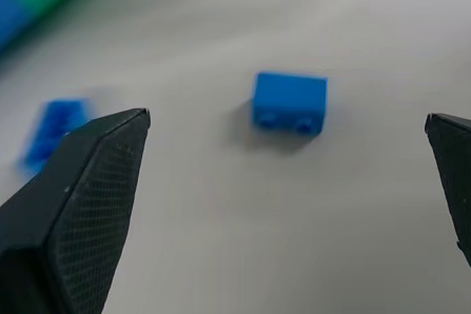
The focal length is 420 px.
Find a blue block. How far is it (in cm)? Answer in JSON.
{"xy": [289, 102], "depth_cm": 17.5}
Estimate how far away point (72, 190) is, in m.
0.063
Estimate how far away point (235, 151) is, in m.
0.178
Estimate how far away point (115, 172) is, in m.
0.078
